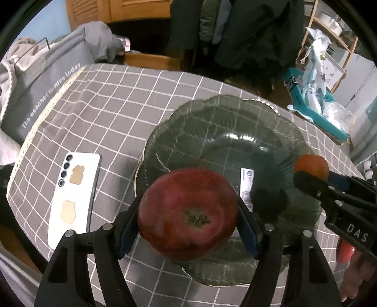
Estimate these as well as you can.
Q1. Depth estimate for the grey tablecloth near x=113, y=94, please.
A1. About 23.7 centimetres

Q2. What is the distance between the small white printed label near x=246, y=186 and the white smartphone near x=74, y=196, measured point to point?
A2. About 24.3 centimetres

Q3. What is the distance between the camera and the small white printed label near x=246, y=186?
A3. About 18.8 centimetres

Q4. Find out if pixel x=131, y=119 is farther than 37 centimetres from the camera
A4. No

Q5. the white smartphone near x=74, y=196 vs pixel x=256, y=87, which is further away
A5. Pixel x=256, y=87

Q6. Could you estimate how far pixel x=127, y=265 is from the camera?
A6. About 12.9 centimetres

